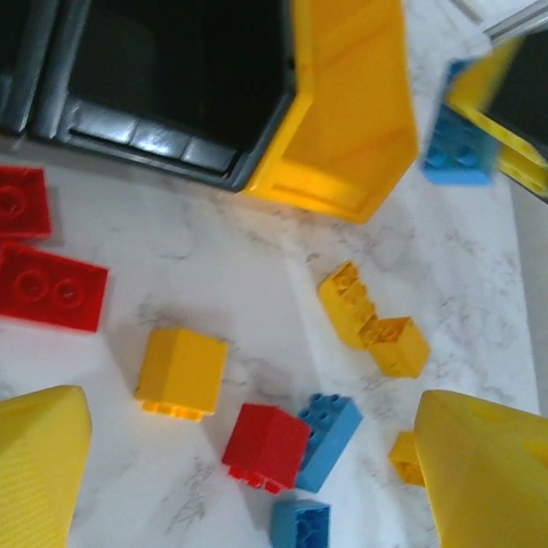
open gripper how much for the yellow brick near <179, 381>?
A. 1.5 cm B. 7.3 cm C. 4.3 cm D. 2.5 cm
C

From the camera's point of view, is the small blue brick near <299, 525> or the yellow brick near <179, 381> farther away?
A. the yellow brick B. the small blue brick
B

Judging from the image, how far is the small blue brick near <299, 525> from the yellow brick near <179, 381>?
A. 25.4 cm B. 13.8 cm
B

